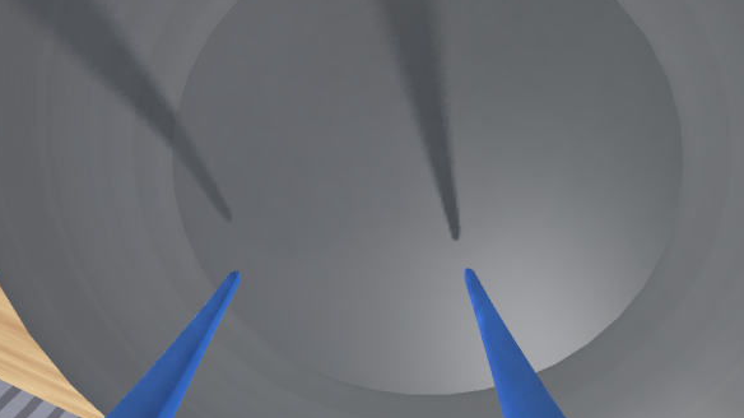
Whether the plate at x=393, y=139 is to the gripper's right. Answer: yes
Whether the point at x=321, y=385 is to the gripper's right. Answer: no
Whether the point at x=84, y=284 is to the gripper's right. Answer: no
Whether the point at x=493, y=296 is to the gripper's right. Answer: yes
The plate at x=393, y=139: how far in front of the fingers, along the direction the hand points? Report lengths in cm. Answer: 0.9
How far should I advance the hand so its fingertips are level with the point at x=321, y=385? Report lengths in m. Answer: 0.010
